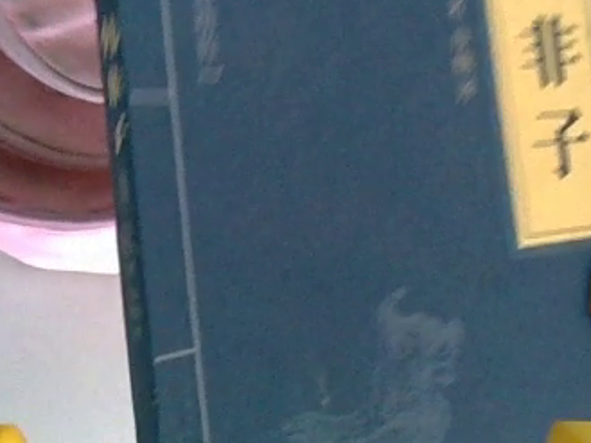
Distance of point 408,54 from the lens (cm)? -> About 15.1cm
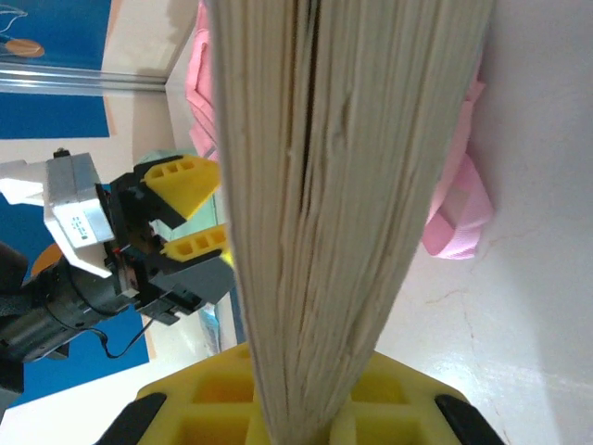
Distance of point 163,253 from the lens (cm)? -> About 23.8cm
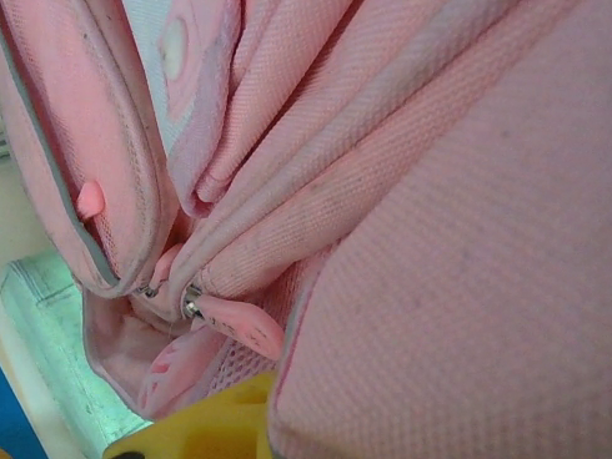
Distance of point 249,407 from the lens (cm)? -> About 7.6cm
